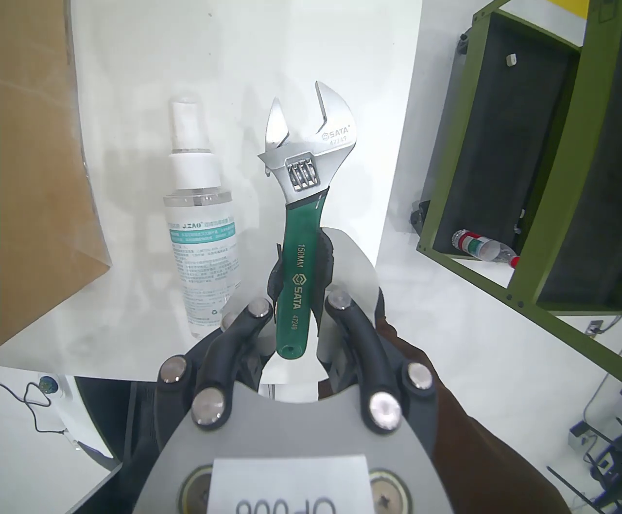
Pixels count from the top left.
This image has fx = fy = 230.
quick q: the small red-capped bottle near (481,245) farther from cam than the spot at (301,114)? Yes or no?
yes
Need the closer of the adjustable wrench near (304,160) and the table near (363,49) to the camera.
the adjustable wrench
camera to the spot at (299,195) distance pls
11.0 cm
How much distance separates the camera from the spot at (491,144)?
63.8 cm
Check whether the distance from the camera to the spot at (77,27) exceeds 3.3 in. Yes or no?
yes
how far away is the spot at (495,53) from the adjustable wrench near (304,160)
83.1 cm
